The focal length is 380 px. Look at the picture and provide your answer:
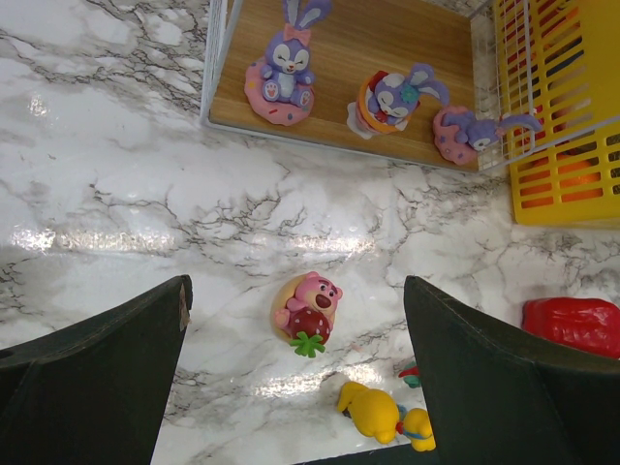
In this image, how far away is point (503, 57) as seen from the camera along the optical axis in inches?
17.99

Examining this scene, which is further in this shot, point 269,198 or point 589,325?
point 589,325

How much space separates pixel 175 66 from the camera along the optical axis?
318 mm

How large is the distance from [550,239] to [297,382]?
362 mm

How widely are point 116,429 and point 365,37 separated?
0.398 m

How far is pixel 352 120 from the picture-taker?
35.8cm

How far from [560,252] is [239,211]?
40.4 cm

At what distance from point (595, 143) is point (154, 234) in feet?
1.325

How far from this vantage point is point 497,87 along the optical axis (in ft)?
1.516

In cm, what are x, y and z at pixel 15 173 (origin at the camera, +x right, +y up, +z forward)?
(-21.0, 4.5, 26.5)

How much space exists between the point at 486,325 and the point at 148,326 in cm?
9.3

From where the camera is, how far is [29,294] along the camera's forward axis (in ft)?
0.850

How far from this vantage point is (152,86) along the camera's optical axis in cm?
30.9

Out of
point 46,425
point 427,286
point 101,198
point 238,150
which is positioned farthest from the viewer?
point 238,150

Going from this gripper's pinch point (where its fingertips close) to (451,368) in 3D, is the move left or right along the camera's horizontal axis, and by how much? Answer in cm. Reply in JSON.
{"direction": "right", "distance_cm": 4.3}

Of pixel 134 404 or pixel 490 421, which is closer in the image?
pixel 490 421

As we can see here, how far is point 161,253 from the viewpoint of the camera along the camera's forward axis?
29.5cm

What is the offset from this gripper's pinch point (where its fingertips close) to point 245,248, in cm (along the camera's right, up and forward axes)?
(-5.0, 0.9, 17.1)

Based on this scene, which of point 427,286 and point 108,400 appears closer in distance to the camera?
point 108,400

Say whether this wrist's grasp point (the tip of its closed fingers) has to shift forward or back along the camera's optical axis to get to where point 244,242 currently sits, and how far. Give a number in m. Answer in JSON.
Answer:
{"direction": "forward", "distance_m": 0.172}

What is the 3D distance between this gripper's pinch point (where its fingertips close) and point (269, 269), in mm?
180

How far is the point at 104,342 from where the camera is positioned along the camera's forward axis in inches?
3.46

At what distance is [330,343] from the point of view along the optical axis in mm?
339

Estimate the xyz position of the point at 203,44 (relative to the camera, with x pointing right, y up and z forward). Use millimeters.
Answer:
(-95, 169, 330)

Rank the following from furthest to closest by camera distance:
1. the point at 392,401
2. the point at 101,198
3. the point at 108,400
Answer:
the point at 392,401, the point at 101,198, the point at 108,400

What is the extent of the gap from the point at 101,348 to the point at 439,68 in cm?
43.7

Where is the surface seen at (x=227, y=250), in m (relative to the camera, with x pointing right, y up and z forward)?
(-0.071, -0.011, 0.315)
